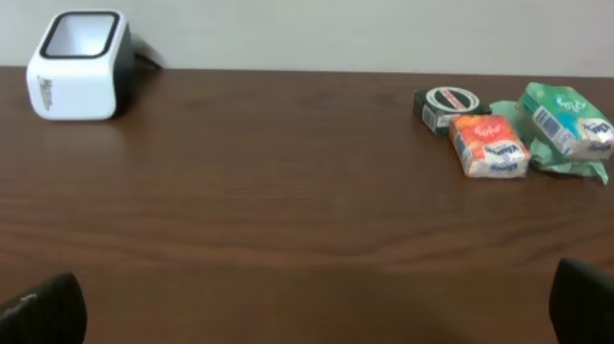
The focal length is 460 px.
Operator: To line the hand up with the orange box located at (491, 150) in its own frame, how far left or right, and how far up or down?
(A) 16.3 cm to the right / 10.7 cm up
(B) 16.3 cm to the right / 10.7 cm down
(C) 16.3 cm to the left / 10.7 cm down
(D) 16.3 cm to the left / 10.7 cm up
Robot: (B) 16.3 cm to the right / 10.7 cm down
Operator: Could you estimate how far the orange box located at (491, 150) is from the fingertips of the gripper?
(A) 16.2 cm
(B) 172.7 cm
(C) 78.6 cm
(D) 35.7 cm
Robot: (D) 35.7 cm
